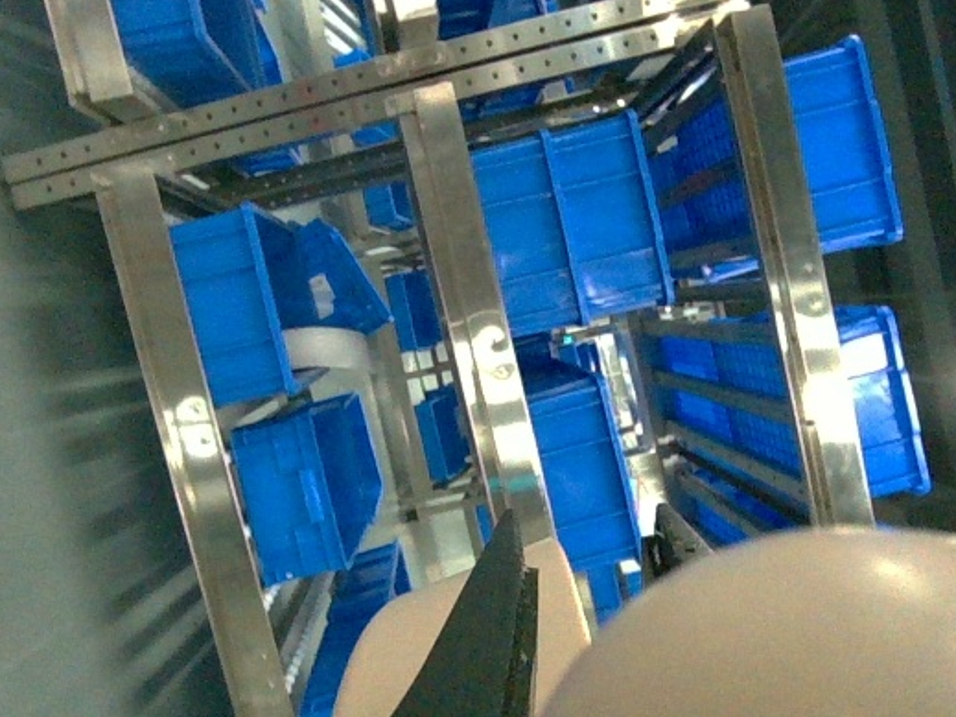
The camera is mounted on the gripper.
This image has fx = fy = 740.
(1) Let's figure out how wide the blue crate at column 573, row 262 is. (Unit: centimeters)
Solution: 29.5cm
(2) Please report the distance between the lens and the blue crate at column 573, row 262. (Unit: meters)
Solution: 1.311m
